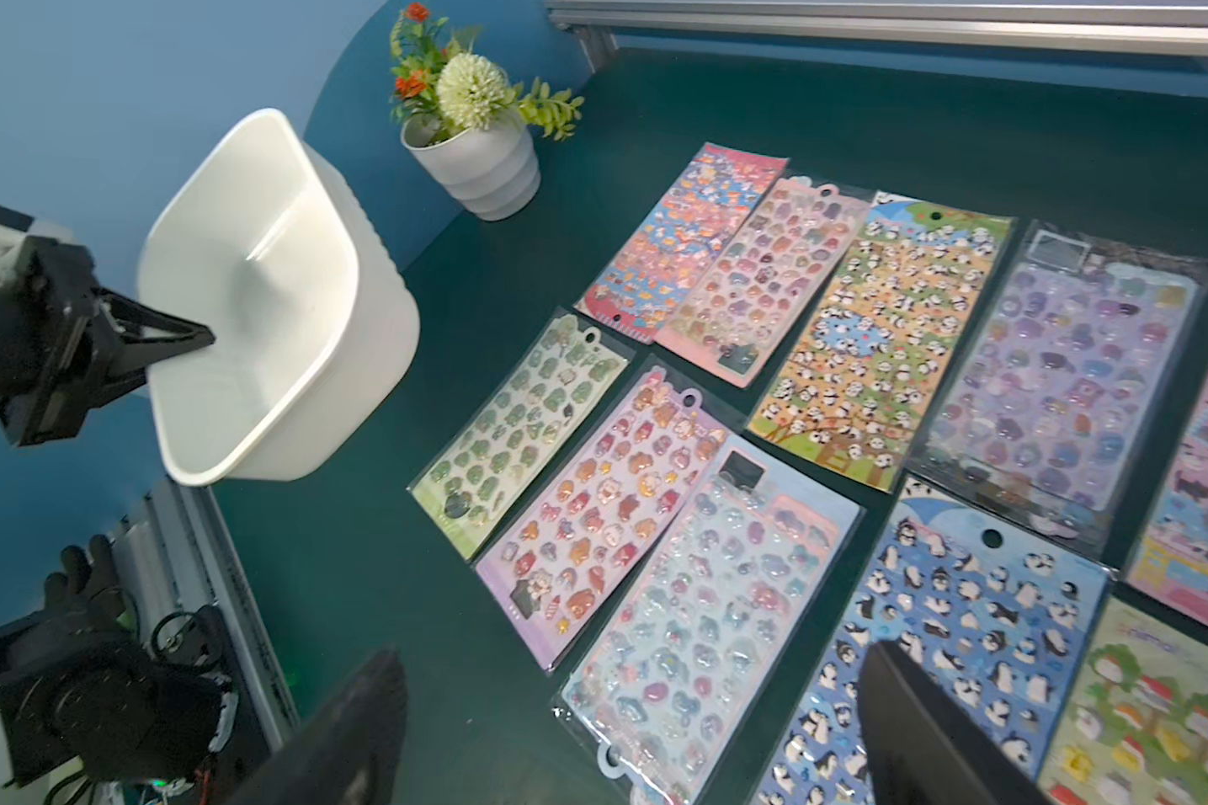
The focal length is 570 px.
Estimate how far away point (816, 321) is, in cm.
43.1
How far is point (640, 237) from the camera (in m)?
0.56
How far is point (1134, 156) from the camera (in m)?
0.40
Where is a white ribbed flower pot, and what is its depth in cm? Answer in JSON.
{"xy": [485, 166], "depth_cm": 58.6}
